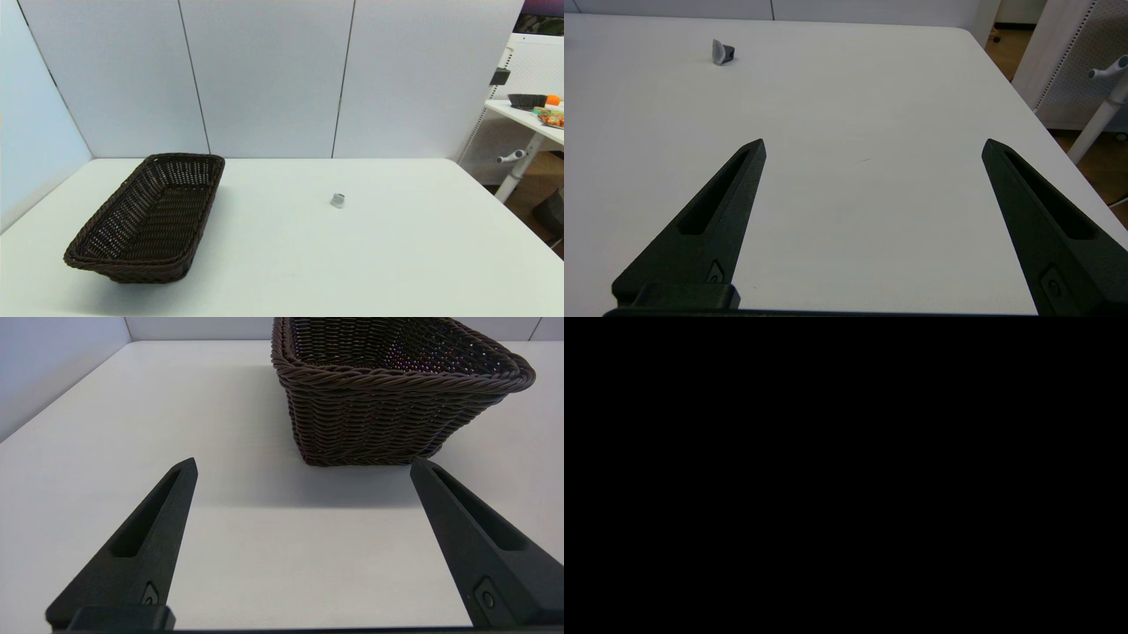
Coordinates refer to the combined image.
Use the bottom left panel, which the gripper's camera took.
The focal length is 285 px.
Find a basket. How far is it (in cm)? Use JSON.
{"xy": [388, 422], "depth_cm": 23.3}
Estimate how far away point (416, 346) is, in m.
0.363
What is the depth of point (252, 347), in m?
0.556
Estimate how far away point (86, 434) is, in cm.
33.1
